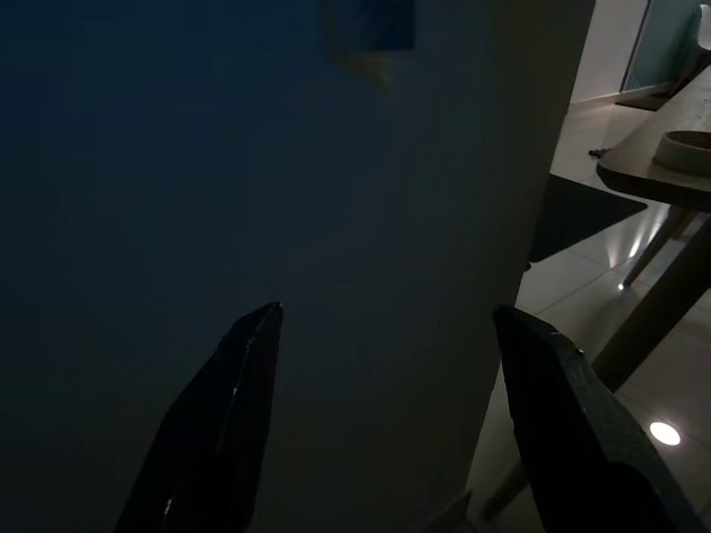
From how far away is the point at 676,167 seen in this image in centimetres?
50.7

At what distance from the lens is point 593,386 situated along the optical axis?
3.04 inches

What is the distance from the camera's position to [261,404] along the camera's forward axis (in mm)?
92

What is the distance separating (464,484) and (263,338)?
0.859 m

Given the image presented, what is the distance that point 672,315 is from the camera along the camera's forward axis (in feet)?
1.607

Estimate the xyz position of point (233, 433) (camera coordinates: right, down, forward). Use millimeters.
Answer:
(-20, 27, 73)

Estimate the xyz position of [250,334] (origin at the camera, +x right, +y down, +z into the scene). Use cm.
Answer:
(-2.2, 1.3, 9.1)

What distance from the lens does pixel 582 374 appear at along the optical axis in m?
0.079

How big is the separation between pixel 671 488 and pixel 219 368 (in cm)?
7.2

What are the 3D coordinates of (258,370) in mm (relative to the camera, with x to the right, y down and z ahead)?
(-20, 20, 91)

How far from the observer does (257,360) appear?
0.090 m

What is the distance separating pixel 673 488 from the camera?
6.0 cm

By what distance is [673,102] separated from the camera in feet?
2.490

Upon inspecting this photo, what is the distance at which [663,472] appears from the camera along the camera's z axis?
0.062 m
